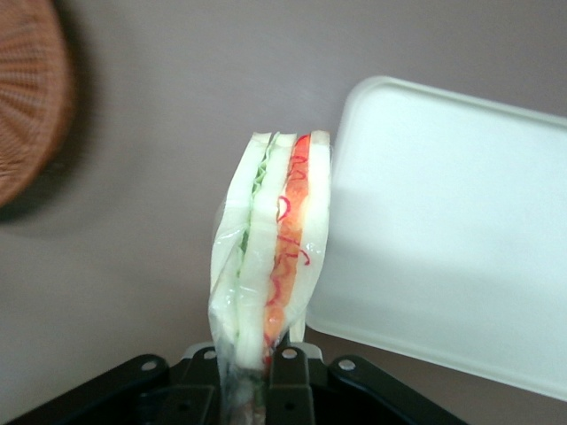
Depth of the sandwich @ x=273, y=265 from the viewer?
136 mm
Tell me the distance from the viewpoint to the cream tray @ x=443, y=231.
348 mm
Could you estimate how far the reddish-brown wicker basket @ x=27, y=96 is from the camera?
356 mm
i need the depth for the surface at x=426, y=368
371 mm
What's the depth of the surface at x=508, y=312 in this frame?
352 mm
